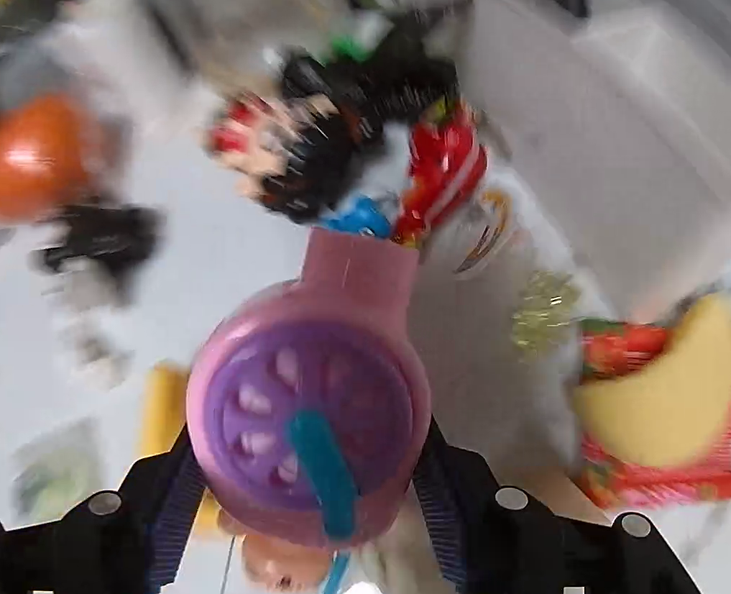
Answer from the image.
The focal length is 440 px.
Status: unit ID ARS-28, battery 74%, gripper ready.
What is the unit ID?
The unit ID is ARS-28.
how far is the red wrapper at pixel column 443, row 177 from the orange ball at pixel column 33, row 156 in real life
Straight line: 24.3 cm.
What's the depth of the white box at pixel column 630, row 98 in this frame?
About 11.0 cm from the camera.
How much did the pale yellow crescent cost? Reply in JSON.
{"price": null, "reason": "The photo can't show what it cost."}
Between pixel column 124, row 50 and the white box at pixel column 630, row 98, what's the distance?
About 27.8 cm.
Work out how far the yellow crescent sponge at pixel column 673, row 393 is from pixel column 92, row 49.
I'd say 36.1 cm.
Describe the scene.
A black gripper holds a pink and purple plastic toy with a teal handle above a cluttered white surface. Around it lie small figures, a round orange object, a pale yellow crescent and red packaging. Parts of the picture are blurred.
